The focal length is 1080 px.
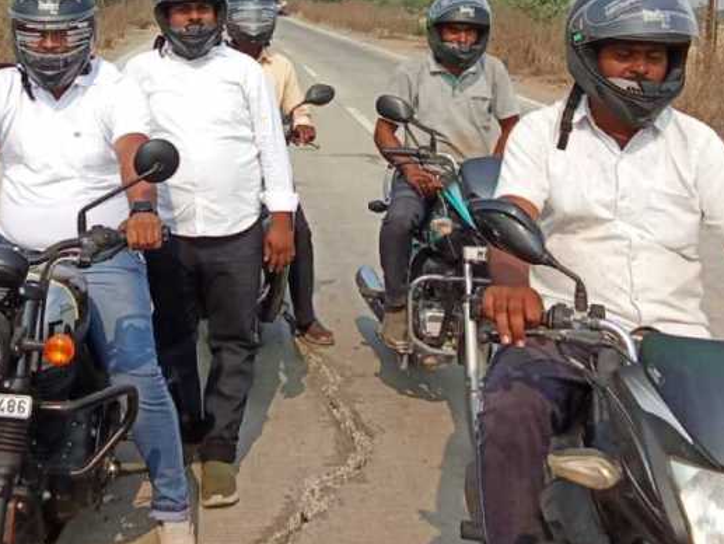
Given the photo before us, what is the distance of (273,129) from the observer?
4538mm

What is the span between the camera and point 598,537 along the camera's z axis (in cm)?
266

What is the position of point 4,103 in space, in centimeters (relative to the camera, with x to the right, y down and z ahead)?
(-129, -61, 379)

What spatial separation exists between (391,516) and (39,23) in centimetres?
226

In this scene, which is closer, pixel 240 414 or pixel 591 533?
pixel 591 533

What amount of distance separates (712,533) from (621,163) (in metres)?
1.39

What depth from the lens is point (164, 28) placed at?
14.4 ft

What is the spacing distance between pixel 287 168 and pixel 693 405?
2.55 metres

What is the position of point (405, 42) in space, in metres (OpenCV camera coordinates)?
(1.72, -9.15, 43.43)

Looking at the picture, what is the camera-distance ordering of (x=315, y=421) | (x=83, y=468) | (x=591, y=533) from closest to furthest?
(x=591, y=533) < (x=83, y=468) < (x=315, y=421)

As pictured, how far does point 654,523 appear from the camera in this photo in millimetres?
2305

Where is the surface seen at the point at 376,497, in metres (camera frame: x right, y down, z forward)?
(0.05, 0.90, 4.41)

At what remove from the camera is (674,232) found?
3.30 metres

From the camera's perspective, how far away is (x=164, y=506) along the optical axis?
12.2 ft

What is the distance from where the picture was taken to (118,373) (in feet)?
11.8

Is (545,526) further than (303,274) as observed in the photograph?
No

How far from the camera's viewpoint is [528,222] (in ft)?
8.68

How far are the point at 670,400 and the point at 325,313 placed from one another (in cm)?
462

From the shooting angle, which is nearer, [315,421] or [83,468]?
[83,468]

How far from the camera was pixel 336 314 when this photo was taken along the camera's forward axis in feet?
22.7

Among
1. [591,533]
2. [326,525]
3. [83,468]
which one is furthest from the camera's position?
[326,525]

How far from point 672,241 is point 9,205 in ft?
7.30

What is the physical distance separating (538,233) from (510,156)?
80 centimetres
